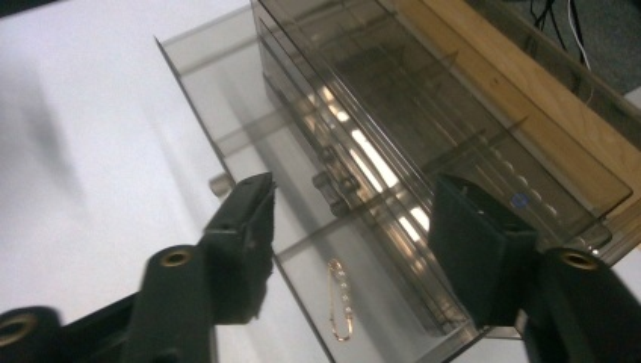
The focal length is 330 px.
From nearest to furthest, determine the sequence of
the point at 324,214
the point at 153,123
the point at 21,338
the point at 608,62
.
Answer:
the point at 21,338
the point at 324,214
the point at 153,123
the point at 608,62

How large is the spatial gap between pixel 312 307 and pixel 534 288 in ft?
0.579

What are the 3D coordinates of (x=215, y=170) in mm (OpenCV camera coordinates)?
(-85, -9, 267)

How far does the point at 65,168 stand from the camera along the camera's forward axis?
26.5cm

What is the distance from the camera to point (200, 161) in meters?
0.270

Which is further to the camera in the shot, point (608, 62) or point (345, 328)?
point (608, 62)

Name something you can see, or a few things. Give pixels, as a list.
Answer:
- thin gold chain (340, 300)

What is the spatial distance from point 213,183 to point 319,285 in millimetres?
110

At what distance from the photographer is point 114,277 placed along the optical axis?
0.230m

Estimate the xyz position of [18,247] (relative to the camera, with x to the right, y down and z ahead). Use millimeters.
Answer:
(-220, 48, 238)

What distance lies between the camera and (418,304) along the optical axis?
0.218 metres

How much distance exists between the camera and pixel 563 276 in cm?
6.0

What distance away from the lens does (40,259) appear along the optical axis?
0.770 ft

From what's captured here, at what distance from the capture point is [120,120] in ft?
0.938

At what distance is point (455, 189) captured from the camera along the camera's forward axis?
88mm

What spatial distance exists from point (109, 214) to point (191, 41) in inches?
5.72

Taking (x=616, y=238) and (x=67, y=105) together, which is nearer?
(x=616, y=238)

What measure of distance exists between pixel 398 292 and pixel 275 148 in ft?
0.483
